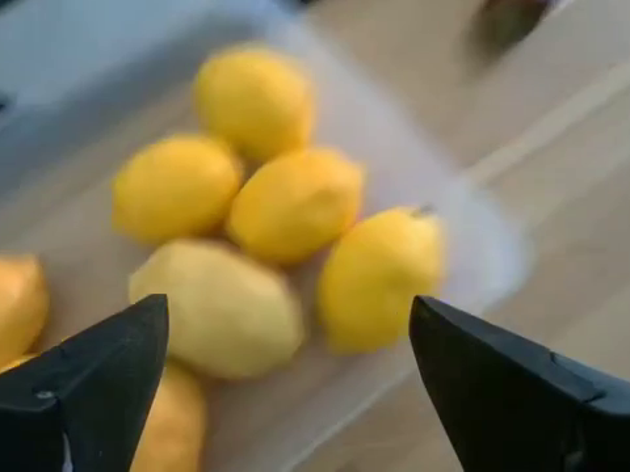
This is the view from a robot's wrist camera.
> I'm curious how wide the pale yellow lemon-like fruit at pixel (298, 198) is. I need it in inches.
2.4 inches
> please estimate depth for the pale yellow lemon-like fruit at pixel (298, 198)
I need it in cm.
18.4 centimetres
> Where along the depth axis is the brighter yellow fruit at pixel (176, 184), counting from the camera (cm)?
19.6 centimetres
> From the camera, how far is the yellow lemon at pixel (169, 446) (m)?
0.168 metres
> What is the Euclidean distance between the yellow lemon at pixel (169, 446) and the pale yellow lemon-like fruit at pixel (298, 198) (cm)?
11.4 centimetres
